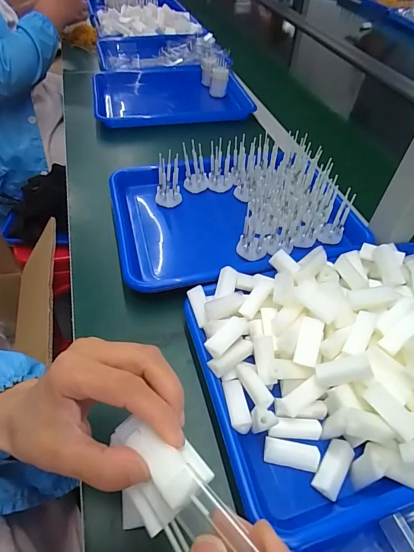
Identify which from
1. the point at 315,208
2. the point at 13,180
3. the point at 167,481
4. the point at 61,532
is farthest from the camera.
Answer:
the point at 13,180

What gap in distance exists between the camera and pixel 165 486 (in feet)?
0.575

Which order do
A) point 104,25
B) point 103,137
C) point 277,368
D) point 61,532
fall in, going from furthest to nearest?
point 104,25, point 103,137, point 61,532, point 277,368

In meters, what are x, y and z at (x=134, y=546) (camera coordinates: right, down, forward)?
(-0.062, 0.230, 0.292)

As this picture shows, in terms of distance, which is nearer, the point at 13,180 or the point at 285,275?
the point at 285,275

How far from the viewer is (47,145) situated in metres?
0.978

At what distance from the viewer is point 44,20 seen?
2.798ft

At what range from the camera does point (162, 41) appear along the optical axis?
100.2 centimetres

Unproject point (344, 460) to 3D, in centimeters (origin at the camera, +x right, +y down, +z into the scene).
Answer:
(11.6, 15.6, 28.8)

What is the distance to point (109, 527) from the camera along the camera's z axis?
0.291 meters

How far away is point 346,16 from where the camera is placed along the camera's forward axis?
5.766 feet

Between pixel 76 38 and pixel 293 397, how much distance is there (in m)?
1.155

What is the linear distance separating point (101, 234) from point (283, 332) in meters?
0.572

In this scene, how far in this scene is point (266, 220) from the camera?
48.3 centimetres

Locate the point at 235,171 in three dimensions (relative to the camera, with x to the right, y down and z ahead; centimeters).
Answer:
(4.6, -17.0, 55.7)

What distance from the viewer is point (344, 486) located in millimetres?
288

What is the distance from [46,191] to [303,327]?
0.766m

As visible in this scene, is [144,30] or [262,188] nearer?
[262,188]

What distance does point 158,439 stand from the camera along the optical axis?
190mm

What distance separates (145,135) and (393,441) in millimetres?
654

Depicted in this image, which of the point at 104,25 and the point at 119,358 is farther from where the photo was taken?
the point at 104,25

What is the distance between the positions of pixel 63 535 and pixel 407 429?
0.379 m

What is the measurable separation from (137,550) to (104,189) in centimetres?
62.7
